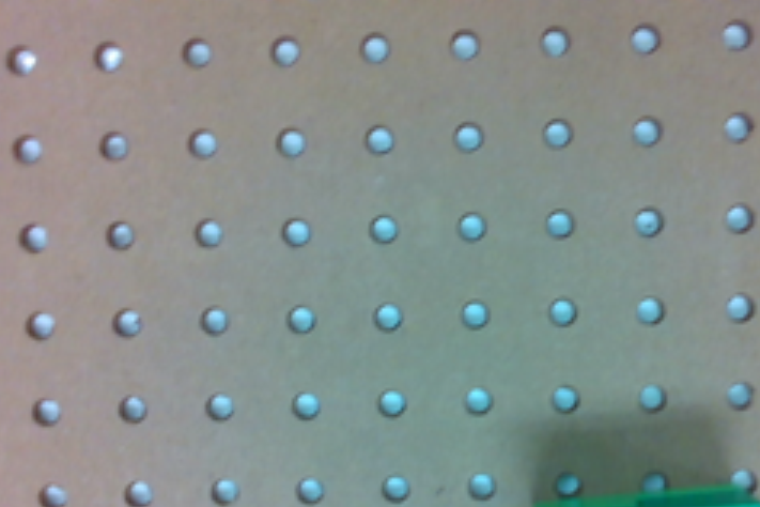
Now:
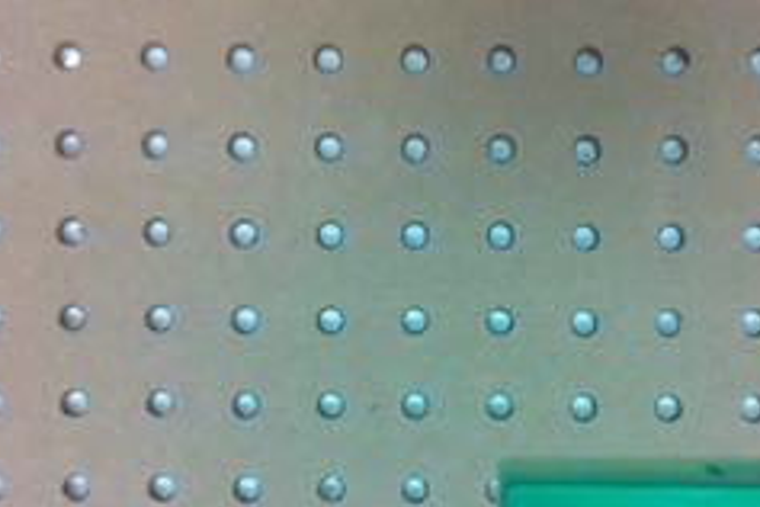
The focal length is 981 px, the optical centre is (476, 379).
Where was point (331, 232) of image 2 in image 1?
[389, 315]
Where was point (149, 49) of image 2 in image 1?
[197, 136]
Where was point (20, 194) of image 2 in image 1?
[75, 288]
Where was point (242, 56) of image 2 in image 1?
[291, 139]
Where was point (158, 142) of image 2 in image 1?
[211, 231]
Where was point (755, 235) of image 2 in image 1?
out of view
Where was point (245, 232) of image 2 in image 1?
[302, 318]
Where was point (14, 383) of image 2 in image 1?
[77, 476]
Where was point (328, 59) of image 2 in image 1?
[380, 140]
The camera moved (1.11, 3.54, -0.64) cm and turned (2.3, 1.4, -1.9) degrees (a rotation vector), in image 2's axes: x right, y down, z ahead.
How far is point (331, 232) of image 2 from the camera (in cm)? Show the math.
In image 1: (389, 315)
Lens distortion: small
With the camera's turn undone = (389, 315) rotated by (-2.3, -1.4, 1.9) degrees = (366, 351)
Parallax in y = 351 - 232 = 119 px
Pixels from centre = 351 - 379 = -28 px
Depth = (focal length * move down - pixels from centre * move ahead) / parallax = (981 * 3.54 - (-28) * (-0.64)) / 119 = (3472.74 - 17.92) / 119 = 3454.82 / 119 = 29.0 cm
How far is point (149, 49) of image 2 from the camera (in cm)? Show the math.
In image 1: (197, 136)
Lens distortion: small
With the camera's turn undone = (197, 136) rotated by (-2.3, -1.4, 1.9) degrees = (181, 166)
Parallax in y = 166 - 49 = 117 px
Pixels from centre = 166 - 379 = -213 px
Depth = (focal length * move down - pixels from centre * move ahead) / parallax = (981 * 3.54 - (-213) * (-0.64)) / 117 = (3472.74 - 136.32) / 117 = 3336.42 / 117 = 28.5 cm
